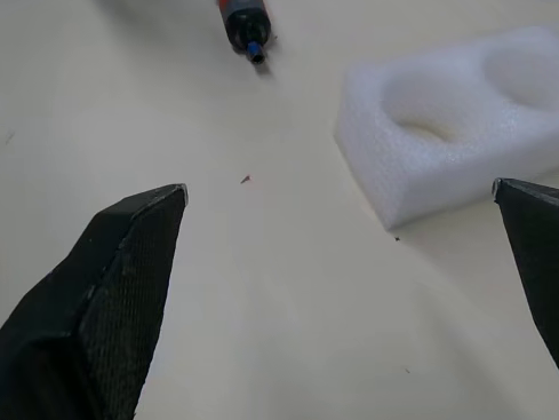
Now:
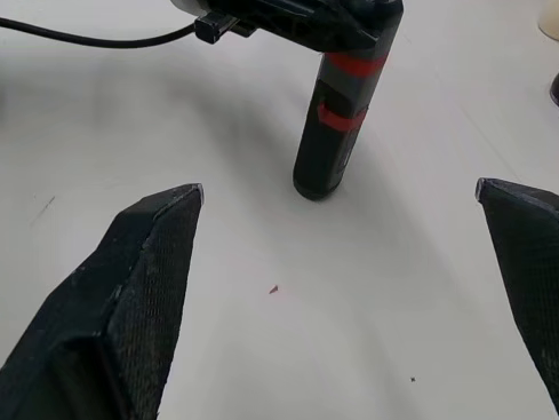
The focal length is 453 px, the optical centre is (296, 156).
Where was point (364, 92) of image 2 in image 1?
moved
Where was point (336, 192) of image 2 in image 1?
hidden
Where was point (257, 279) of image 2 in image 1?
[228, 175]
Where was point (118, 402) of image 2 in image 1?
on the gripper
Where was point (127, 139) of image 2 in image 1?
[80, 69]
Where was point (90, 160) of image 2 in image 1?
[46, 95]
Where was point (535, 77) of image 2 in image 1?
out of view
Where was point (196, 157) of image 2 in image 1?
[152, 75]
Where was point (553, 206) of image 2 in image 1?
on the gripper
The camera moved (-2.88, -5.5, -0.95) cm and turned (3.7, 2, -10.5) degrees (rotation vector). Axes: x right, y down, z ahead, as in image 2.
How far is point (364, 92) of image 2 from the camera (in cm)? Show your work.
Same point in image 1: it moved, so can't triangulate
Depth ≈ 23.9 cm
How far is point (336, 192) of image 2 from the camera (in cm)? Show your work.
Same point in image 1: hidden, so can't triangulate
Depth ≈ 32.7 cm
